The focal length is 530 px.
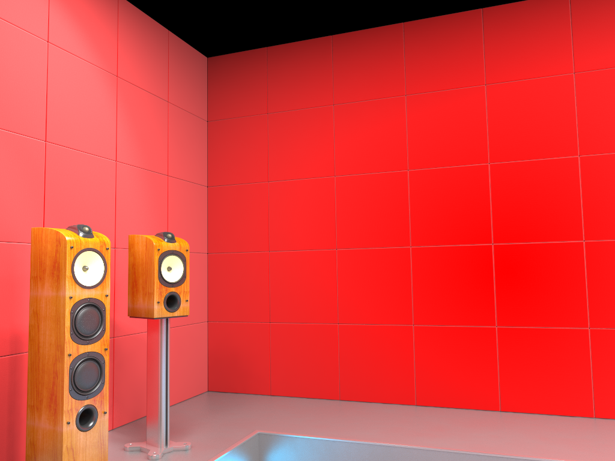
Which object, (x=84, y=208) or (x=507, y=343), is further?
(x=507, y=343)

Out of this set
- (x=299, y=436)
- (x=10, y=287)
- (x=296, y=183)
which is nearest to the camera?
(x=10, y=287)

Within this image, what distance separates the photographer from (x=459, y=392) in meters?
3.26

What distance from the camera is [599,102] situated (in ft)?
10.2

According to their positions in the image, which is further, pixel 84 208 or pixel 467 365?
pixel 467 365

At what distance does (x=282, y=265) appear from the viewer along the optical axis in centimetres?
373

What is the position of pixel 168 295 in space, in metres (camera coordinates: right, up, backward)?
(-0.67, -0.31, -2.56)

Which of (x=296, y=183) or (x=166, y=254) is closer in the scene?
(x=166, y=254)

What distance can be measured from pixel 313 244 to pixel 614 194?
184 cm

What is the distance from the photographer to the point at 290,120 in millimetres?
3788

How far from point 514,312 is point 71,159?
2.63 metres

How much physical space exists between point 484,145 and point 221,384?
2.43 metres

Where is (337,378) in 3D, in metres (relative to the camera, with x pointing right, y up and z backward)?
(0.20, -0.98, -3.53)

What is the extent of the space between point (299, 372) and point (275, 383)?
20 centimetres

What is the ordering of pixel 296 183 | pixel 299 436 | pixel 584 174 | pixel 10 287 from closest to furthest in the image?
1. pixel 10 287
2. pixel 299 436
3. pixel 584 174
4. pixel 296 183

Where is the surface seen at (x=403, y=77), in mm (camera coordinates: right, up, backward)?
(638, 1015, -3523)

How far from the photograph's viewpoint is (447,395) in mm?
3284

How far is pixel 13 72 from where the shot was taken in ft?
7.98

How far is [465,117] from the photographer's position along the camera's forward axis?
3364mm

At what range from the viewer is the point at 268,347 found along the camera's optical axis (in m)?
3.72

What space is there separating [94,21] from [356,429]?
2648 mm

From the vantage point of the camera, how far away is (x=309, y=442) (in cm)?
274

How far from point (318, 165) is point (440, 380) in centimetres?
162
